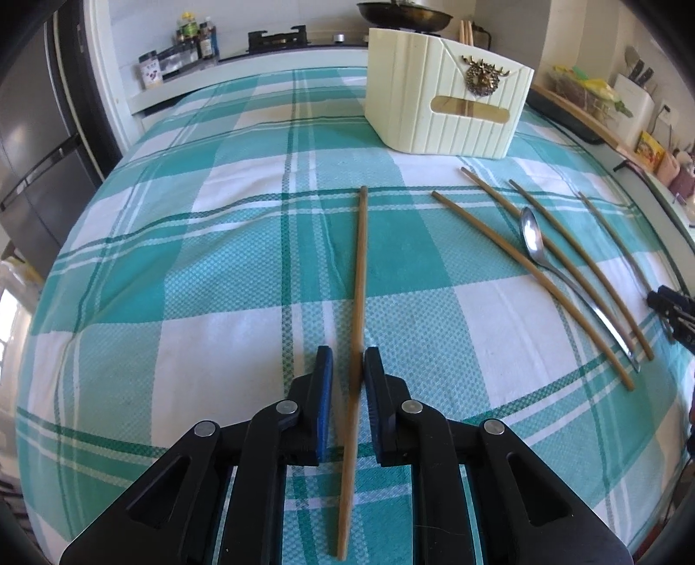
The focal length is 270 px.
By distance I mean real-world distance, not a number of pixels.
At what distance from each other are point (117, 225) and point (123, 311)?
114mm

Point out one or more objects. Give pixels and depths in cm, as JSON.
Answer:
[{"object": "brass deer emblem", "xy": [483, 78], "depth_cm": 16.4}, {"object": "steel spoon", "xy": [532, 237], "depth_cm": 16.1}, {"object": "teal-and-white checked cloth", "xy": [174, 261], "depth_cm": 15.9}, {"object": "long tan bamboo chopstick", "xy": [359, 296], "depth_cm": 14.7}]

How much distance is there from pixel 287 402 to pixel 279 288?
82 mm

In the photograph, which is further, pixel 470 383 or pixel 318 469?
pixel 470 383

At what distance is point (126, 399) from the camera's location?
106mm

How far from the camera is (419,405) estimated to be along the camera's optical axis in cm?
7.6

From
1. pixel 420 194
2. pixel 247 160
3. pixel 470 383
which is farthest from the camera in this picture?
pixel 247 160

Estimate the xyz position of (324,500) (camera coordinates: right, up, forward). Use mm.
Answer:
(-9, -92, 90)

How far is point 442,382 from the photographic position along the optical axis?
122 millimetres

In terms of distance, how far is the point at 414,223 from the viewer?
183mm

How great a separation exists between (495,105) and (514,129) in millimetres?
48

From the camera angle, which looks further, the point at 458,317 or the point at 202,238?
the point at 202,238

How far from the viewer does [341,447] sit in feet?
0.342

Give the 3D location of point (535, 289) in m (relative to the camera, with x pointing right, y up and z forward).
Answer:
(0.132, -0.001, 0.152)

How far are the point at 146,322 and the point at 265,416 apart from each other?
0.391 feet

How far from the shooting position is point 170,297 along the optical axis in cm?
14.3

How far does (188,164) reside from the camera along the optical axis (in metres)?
0.234

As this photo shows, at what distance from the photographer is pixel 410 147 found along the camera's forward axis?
23.3 cm
